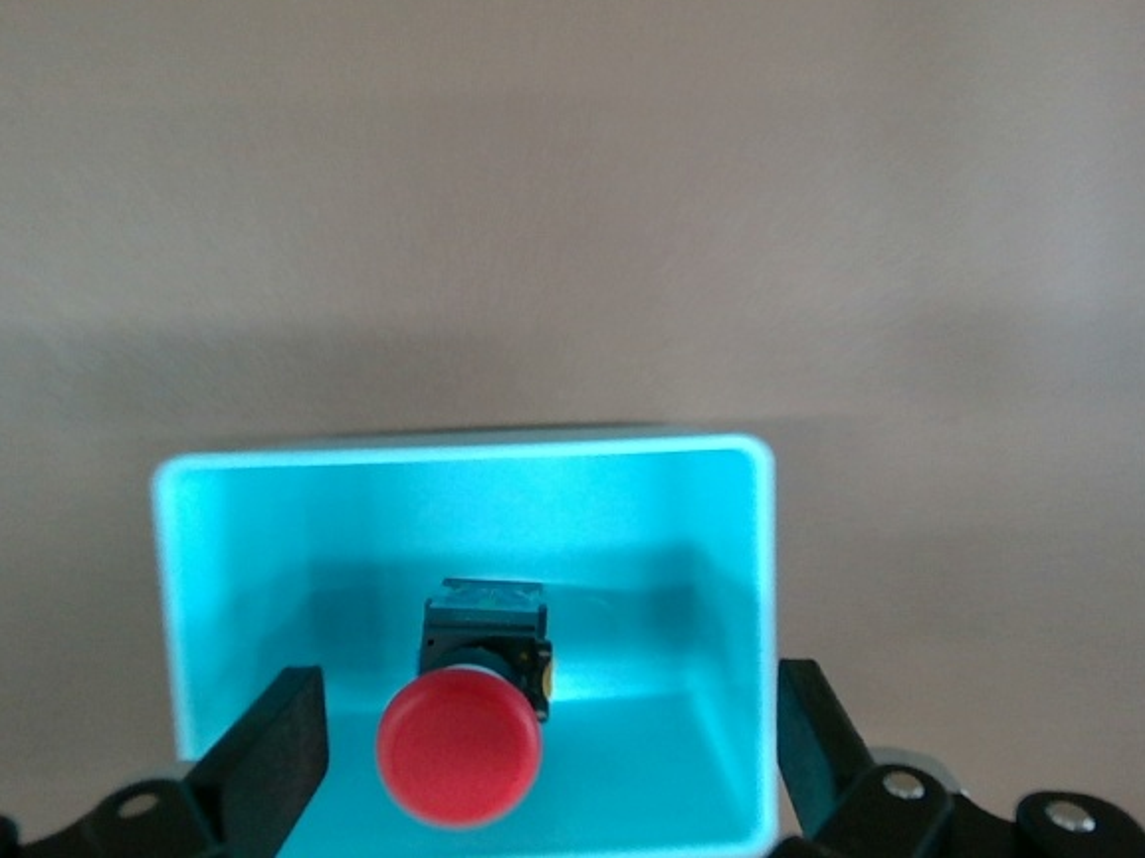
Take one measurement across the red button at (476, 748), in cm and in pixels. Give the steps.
True size: about 3.8 cm
Opposite edges: (377, 748), (541, 748)
Size in the image = 541 - 377 = 164 px
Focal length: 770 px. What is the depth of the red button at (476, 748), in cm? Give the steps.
Depth = focal length * true size / size in the image = 770 * 3.8 / 164 = 17.8 cm
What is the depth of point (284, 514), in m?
0.240
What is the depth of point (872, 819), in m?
0.098
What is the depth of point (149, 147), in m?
0.238
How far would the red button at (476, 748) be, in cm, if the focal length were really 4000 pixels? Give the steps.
Depth = focal length * true size / size in the image = 4000 * 3.8 / 164 = 92.7 cm
